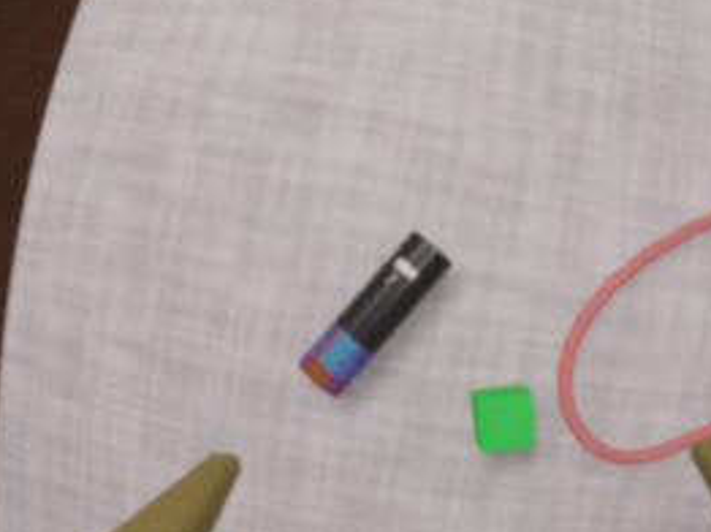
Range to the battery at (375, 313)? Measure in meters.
0.232 meters
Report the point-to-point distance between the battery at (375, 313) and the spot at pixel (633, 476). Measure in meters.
0.135 meters
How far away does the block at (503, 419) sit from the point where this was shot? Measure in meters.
0.226 meters
